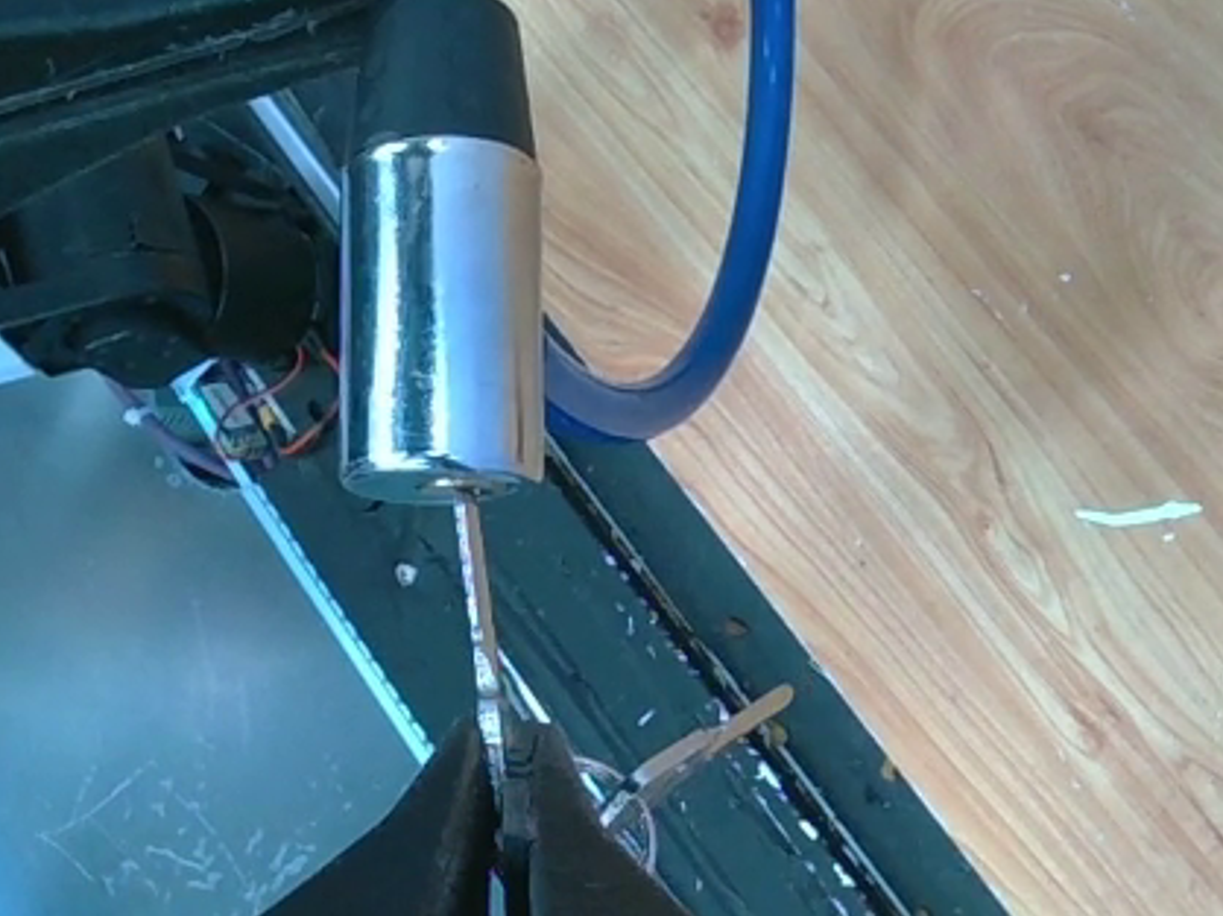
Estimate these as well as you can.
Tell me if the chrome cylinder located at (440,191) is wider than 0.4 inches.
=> yes
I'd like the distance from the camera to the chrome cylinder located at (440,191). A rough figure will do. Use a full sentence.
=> From the viewpoint of this photo, the chrome cylinder located at (440,191) is 6 inches away.
